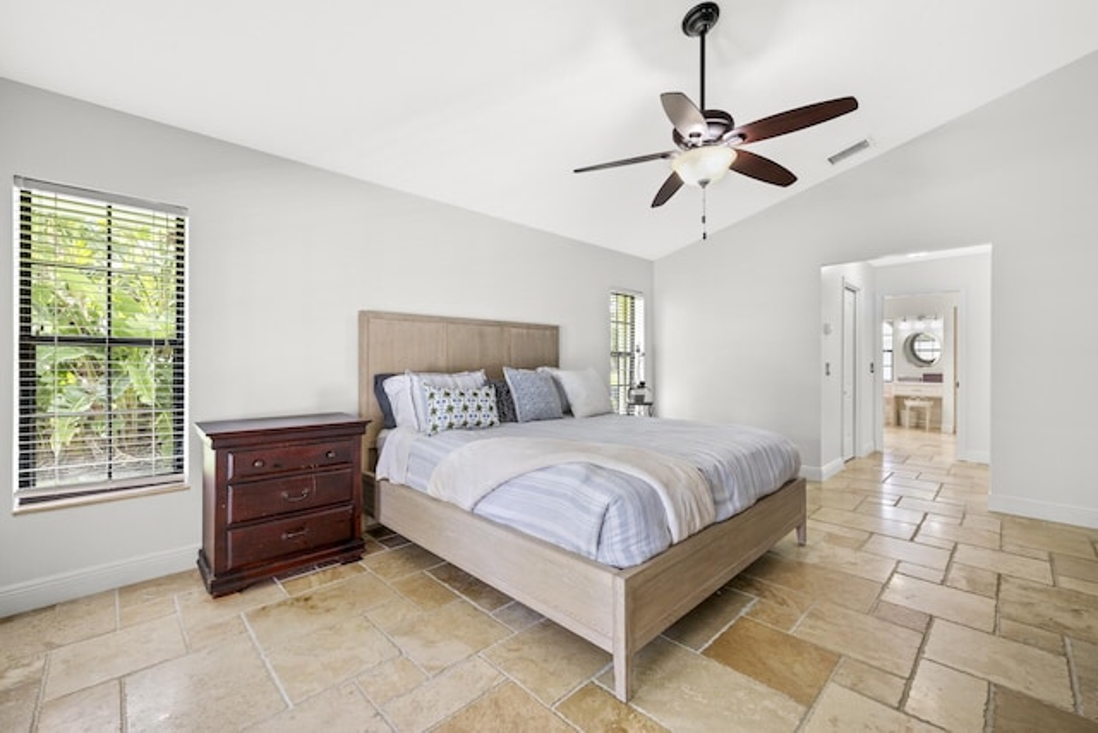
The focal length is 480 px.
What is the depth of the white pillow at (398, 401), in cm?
330.7
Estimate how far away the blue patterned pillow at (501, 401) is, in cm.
369.3
